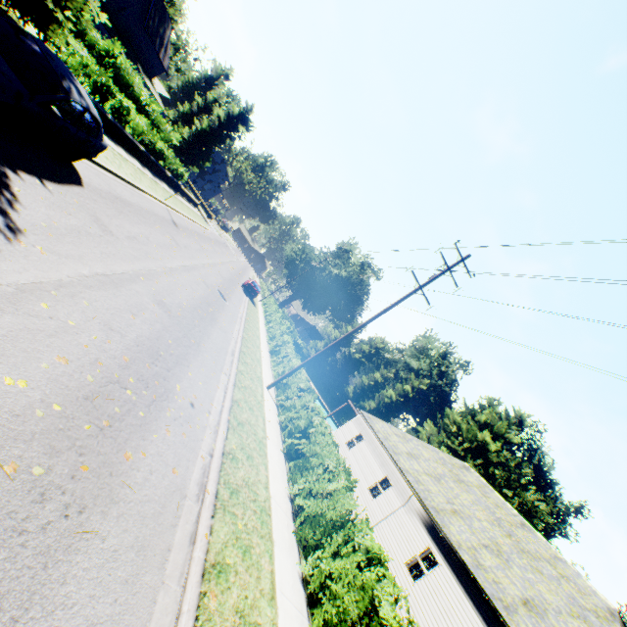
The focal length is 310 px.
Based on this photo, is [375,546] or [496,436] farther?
[496,436]

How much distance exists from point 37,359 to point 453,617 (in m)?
16.6

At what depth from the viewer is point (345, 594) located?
19.8ft

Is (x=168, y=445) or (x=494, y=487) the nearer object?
(x=168, y=445)

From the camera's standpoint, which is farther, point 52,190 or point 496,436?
point 496,436

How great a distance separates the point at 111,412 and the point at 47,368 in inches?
41.2

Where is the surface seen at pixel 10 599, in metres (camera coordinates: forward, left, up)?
(2.41, 2.33, -2.20)

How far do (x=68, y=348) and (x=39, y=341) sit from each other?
17.0 inches

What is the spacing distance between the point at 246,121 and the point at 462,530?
57241 millimetres

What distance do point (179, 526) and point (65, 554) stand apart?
1821 mm

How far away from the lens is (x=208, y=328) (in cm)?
1209

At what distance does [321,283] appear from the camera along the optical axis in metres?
63.1

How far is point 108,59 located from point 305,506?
3156 cm

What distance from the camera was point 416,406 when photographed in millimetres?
65062

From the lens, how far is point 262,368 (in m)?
16.7

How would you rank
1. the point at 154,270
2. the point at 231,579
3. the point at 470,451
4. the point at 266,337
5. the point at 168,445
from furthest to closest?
the point at 470,451
the point at 266,337
the point at 154,270
the point at 168,445
the point at 231,579

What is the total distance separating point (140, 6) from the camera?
34531 mm

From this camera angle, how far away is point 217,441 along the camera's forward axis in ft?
23.3

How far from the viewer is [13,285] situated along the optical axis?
4309 millimetres

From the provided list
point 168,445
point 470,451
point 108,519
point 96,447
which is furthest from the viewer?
point 470,451

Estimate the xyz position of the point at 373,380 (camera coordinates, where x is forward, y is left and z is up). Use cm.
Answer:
(5362, -1031, -1148)

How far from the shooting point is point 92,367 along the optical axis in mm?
4789

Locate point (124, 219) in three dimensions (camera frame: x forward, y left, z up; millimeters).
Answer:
(10609, 6382, 3166)
